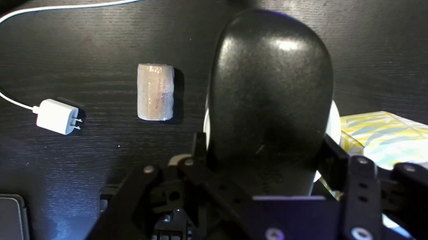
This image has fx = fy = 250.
Depth reading at the white charger at pixel (x=56, y=116)? Measure in millimetres. Answer: 366 millimeters
i need the depth for the spot at pixel (x=197, y=76)
Measure in millimetres. Answer: 382 millimeters
Which has the lower depth value, the spot at pixel (x=300, y=64) or the wrapped roll at pixel (x=155, y=92)? Answer: the spot at pixel (x=300, y=64)
What depth does the camera see the spot at pixel (x=237, y=106) at? Measure in millimetres. Answer: 131 millimeters
Depth to the spot at pixel (x=82, y=137), please. Measure in millimetres. Answer: 403 millimeters
